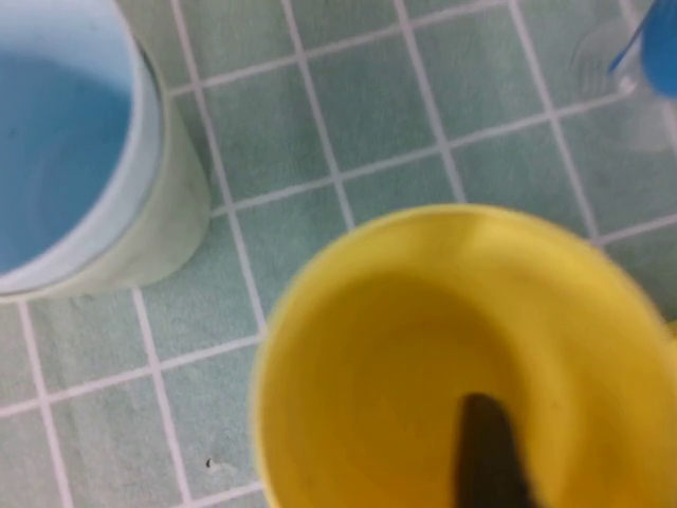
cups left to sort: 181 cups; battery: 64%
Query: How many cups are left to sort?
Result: 181 cups
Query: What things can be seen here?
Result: A yellow cup, a white cup with a blue inside, part of a blue object, and a green tiled surface.
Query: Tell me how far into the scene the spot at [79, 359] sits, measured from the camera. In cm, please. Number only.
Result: 23.4
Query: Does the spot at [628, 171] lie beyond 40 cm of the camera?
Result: no
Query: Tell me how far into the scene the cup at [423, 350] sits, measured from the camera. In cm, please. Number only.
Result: 22.3
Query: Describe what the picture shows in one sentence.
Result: A close view from above shows a yellow cup and a white cup with a blue inside on a green surface with a grid of pale lines, with a dark blurry shape at the bottom edge.
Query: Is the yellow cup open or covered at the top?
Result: Open at the top
